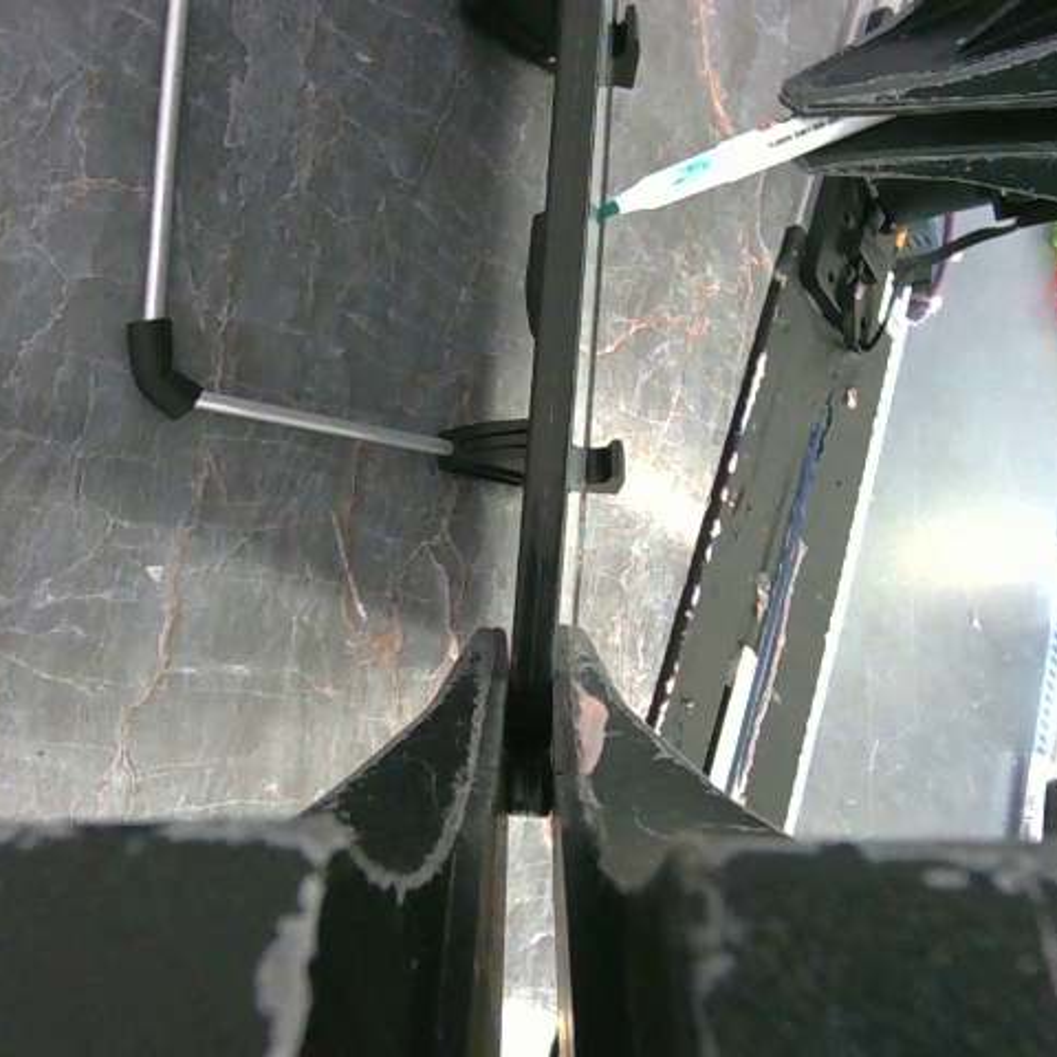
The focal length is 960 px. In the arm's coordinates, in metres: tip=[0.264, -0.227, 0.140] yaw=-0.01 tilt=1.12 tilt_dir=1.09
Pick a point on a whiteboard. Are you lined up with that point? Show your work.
Whiteboard: pixel (558, 375)
Where the gripper would land if lowered vertically: (173, 623)
Offset right in the picture ≈ -0.019 m (measured in the arm's xy plane; from this camera angle, the point appears right of the landing spot)
Offset up in the picture ≈ 0.037 m
Picture right, in the arm's axes = (cos(yaw), sin(yaw)) = (cos(-0.01), sin(-0.01)) = (1.000, -0.010)
Picture up, in the arm's axes = (-sin(yaw), cos(yaw)) = (0.010, 1.000)
Move = offset right · picture right + offset up · picture up = -0.019 · (1.000, -0.010) + 0.037 · (0.010, 1.000) = (-0.019, 0.037) m
New position = tip + move = (0.264, -0.227) + (-0.019, 0.037) = (0.245, -0.190) m
Length of the move = √((-0.019)² + 0.037²) = 0.042 m
Lined up (within 0.02 m)? 0.042 ≥ 0.02, so no
